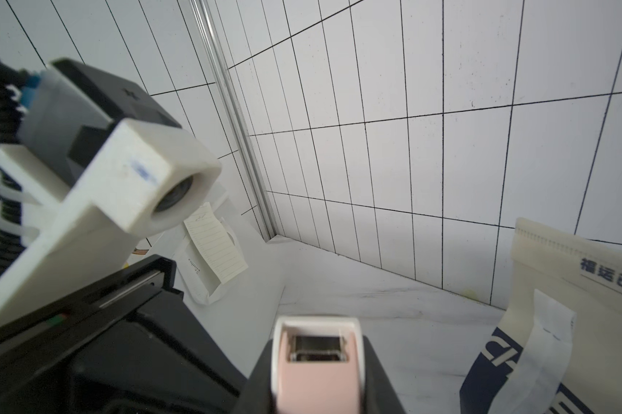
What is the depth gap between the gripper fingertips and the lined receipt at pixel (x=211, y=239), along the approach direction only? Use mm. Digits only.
277
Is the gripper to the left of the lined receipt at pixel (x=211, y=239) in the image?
no
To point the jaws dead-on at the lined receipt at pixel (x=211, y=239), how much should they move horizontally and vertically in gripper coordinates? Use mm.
left 176, down 127
